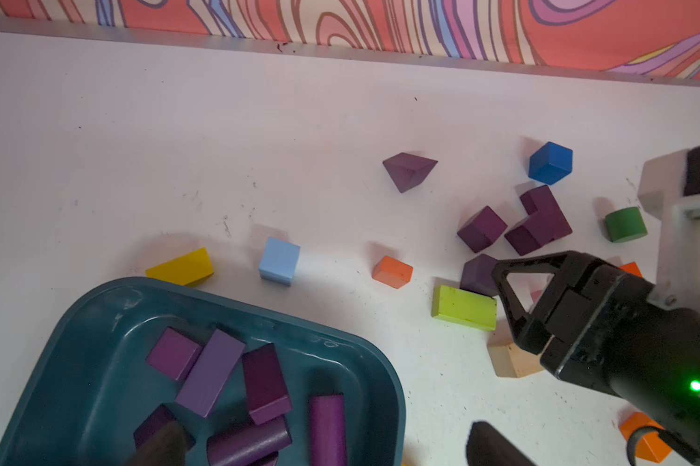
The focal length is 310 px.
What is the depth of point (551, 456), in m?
0.293
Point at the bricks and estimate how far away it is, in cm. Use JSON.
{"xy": [266, 382], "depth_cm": 24.3}
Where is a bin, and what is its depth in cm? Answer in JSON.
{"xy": [93, 401], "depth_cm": 24.5}
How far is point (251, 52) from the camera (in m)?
0.368
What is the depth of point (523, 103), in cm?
41.1
